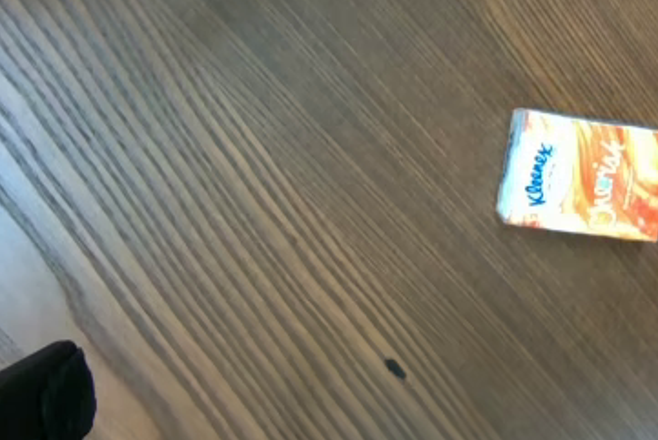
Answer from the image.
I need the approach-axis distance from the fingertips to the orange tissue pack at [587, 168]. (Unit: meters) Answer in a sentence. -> Measured along the approach axis, the fingertips are short of the orange tissue pack at [587, 168] by 0.165 metres.
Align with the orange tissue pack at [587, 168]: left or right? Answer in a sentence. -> To center on the orange tissue pack at [587, 168], the arm must translate right.
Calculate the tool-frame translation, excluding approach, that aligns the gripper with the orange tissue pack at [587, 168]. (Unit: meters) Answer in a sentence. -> The sideways and vertical offset from the gripper's axis to the orange tissue pack at [587, 168] is 0.090 metres to the right and 0.046 metres down.
